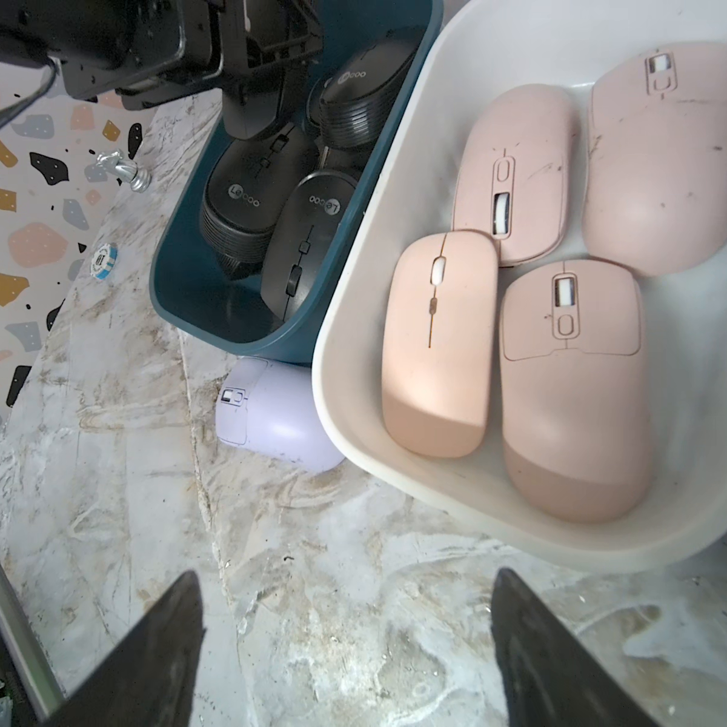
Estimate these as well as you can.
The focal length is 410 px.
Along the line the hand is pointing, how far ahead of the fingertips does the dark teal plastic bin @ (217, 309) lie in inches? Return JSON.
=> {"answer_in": 9.8}
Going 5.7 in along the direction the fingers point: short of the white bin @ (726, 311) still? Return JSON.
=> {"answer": false}
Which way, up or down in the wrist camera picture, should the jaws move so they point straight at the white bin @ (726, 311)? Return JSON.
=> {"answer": "up"}
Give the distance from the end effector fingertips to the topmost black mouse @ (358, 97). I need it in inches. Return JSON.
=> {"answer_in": 9.5}
